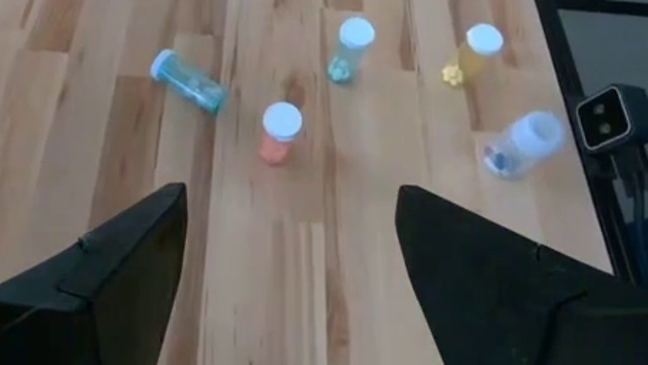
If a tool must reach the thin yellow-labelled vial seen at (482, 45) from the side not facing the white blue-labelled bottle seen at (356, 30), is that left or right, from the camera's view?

right

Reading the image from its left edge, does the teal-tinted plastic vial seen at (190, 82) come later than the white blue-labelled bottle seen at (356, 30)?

no

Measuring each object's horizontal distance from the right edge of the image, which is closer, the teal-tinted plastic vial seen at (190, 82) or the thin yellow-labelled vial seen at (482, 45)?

the thin yellow-labelled vial

